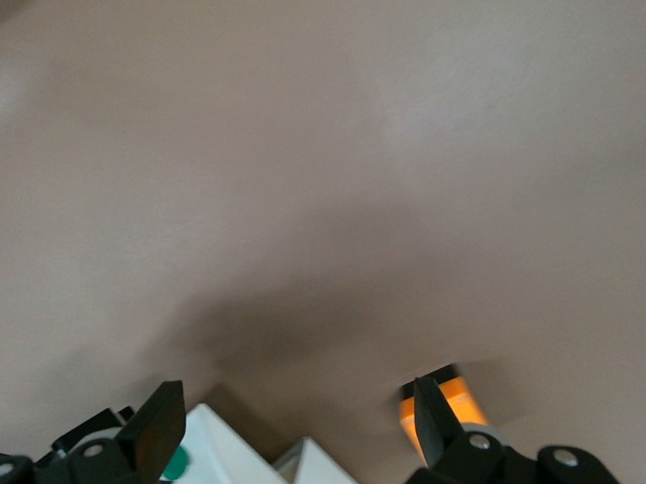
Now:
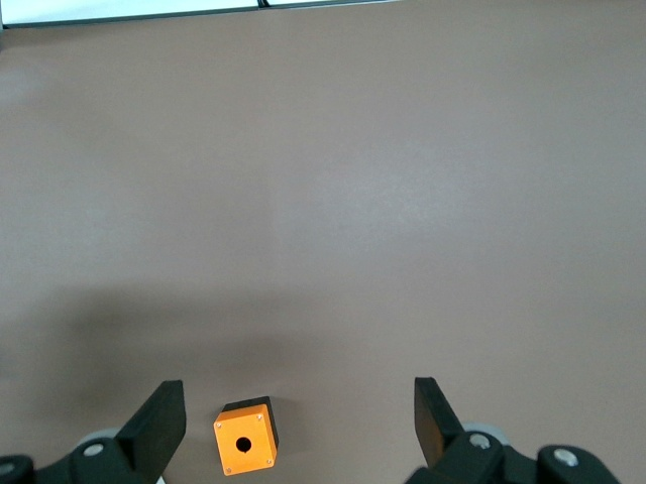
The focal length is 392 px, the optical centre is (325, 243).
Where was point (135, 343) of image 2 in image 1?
[268, 345]
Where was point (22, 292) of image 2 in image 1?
[126, 325]
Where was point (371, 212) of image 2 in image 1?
[531, 66]
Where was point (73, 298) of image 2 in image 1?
[180, 315]
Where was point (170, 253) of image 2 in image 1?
[268, 226]
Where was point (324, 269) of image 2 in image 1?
[482, 177]
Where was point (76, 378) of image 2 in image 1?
[219, 400]
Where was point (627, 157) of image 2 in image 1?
out of view
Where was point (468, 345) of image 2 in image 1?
out of view
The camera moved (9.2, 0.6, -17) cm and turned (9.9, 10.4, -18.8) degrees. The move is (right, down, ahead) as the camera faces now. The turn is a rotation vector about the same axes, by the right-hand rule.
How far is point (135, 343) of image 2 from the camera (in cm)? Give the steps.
Match in image 1: (268, 345)
Lens distortion: small
With the camera's turn undone = (268, 345) rotated by (-9.9, -10.4, 18.8) degrees = (142, 388)
Shift in y = 388 - 343 = 45 px
Pixels from centre = 388 - 243 = 145 px
Depth = (focal length × move down - pixels from centre × move ahead) / shift = (392 × 0.6 - 145 × (-17)) / 45 = (235.2 - (-2465)) / 45 = 2700.2 / 45 = 60.0 cm
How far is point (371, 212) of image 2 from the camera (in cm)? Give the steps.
Match in image 1: (531, 66)
Lens distortion: small
With the camera's turn undone = (531, 66) rotated by (-9.9, -10.4, 18.8) degrees = (471, 206)
Shift in x = 471 - 371 = 100 px
Pixels from centre = 471 - 325 = 146 px
Depth = (focal length × move right - pixels from centre × move ahead) / shift = (392 × 9.2 - 146 × (-17)) / 100 = (3606.4 - (-2482)) / 100 = 6088.4 / 100 = 60.9 cm
